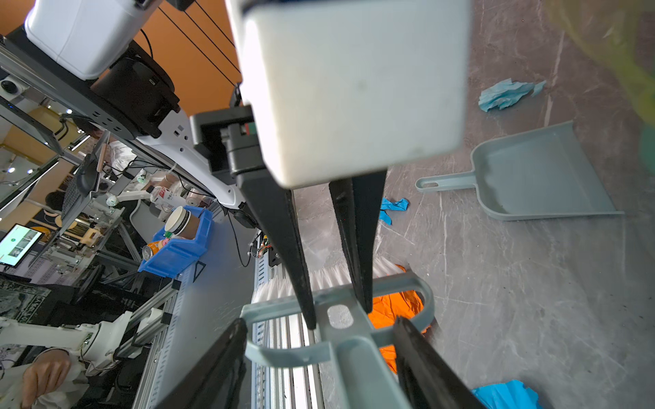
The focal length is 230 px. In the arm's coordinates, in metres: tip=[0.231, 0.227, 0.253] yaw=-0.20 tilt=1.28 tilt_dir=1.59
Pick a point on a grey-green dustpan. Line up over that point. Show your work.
Grey-green dustpan: pixel (531, 177)
Spot straight below the gripper: (329, 333)
Gap right in the image: about 0.167 m
Gap up in the image: about 0.188 m
Image right, in the arm's axes = (cos(yaw), sin(yaw)) = (cos(-0.20), sin(-0.20)) = (0.980, -0.199)
Image up, in the arm's axes = (-sin(yaw), cos(yaw)) = (0.199, 0.980)
Move = gap right * image right + gap up * image up = 0.167 * (0.980, -0.199) + 0.188 * (0.199, 0.980) = (0.201, 0.151) m
New position = tip + move = (0.231, 0.227) + (0.201, 0.151) = (0.432, 0.378) m
Length of the move = sqrt(0.201^2 + 0.151^2) = 0.251 m
Lined up before moving (within 0.02 m)? 0.251 >= 0.02, so no
